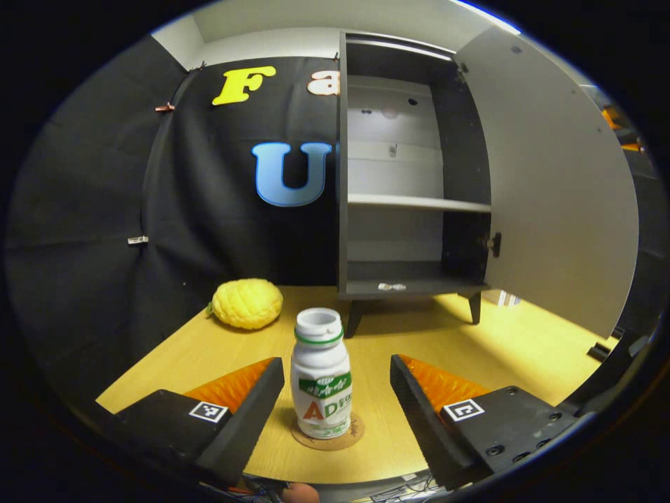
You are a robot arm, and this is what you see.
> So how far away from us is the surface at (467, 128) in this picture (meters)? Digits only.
0.444
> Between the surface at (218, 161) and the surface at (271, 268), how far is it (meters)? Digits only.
0.533
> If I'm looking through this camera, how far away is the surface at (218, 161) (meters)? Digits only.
0.735
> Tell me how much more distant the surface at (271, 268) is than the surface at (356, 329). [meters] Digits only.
0.342
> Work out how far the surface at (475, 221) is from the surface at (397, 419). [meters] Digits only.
0.510
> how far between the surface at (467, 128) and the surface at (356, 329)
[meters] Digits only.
0.667
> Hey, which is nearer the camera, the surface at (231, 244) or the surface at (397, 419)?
surface at (397, 419)
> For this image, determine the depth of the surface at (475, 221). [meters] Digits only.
0.475
